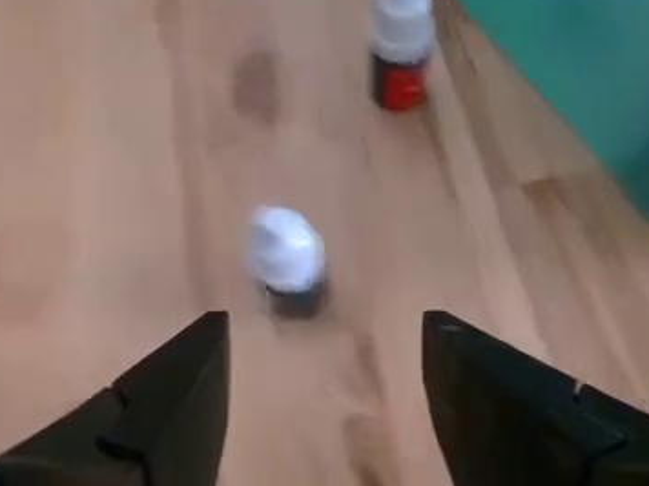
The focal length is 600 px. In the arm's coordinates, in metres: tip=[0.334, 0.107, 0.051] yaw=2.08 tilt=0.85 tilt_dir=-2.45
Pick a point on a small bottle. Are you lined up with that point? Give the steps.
Small bottle: at (401, 33)
Where the gripper would land, going straight down: (360, 401)
Error right in the image ≈ 0.021 m
Error up in the image ≈ 0.095 m
Image right, in the arm's axes = (cos(yaw), sin(yaw)) = (cos(2.08), sin(2.08)) = (-0.487, 0.873)
Image up, in the arm's axes = (-sin(yaw), cos(yaw)) = (-0.873, -0.487)
Move = error right × image right + error up × image up = 0.021 × (-0.487, 0.873) + 0.095 × (-0.873, -0.487) = (-0.093, -0.028) m
New position = tip + move = (0.334, 0.107) + (-0.093, -0.028) = (0.241, 0.079) m
Distance to move = √((-0.093)² + (-0.028)²) = 0.097 m
Lined up (within 0.02 m)? 0.097 ≥ 0.02, so no
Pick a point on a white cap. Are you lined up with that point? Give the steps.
White cap: at (288, 261)
Where the gripper would land, going straight down: (360, 401)
Error right in the image ≈ -0.012 m
Error up in the image ≈ 0.025 m
Image right, in the arm's axes = (cos(yaw), sin(yaw)) = (cos(2.08), sin(2.08)) = (-0.487, 0.873)
Image up, in the arm's axes = (-sin(yaw), cos(yaw)) = (-0.873, -0.487)
Move = error right × image right + error up × image up = -0.012 × (-0.487, 0.873) + 0.025 × (-0.873, -0.487) = (-0.016, -0.023) m
New position = tip + move = (0.334, 0.107) + (-0.016, -0.023) = (0.318, 0.084) m
Distance to move = √((-0.016)² + (-0.023)²) = 0.028 m
Lined up (within 0.02 m)? 0.028 ≥ 0.02, so no
